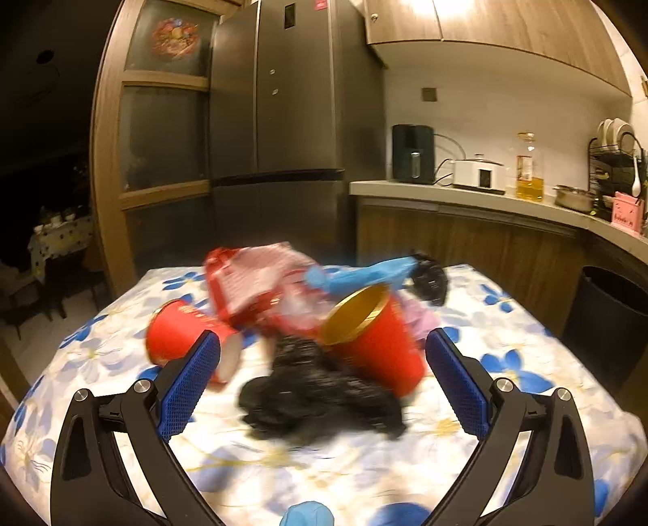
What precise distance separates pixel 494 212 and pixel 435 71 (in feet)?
3.187

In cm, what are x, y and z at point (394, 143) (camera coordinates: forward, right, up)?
(109.7, 35.4, 59.7)

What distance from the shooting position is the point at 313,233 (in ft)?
3.084

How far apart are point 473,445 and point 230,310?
271 mm

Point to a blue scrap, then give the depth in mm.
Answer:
[364,275], 228 mm

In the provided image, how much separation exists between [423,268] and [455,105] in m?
1.262

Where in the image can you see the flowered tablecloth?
[540,361]

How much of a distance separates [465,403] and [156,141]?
4.438 ft

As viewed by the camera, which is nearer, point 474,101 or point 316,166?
point 316,166

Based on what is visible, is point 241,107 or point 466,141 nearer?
point 241,107

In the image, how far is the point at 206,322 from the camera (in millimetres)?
210

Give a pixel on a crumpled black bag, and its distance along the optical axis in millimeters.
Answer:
[320, 400], 140 millimeters

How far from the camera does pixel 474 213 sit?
29.50 inches

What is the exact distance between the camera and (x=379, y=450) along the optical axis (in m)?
0.145

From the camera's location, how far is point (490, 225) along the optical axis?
2.402 feet

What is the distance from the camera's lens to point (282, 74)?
30.07 inches

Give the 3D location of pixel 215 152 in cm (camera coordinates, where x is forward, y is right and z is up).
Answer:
(106.8, -52.7, 55.3)

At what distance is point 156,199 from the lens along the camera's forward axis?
0.947m

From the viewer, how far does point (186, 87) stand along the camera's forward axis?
2.941 ft

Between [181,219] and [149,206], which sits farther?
[181,219]

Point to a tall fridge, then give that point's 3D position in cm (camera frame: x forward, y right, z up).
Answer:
[283, 121], at (83.7, -14.8, 54.7)
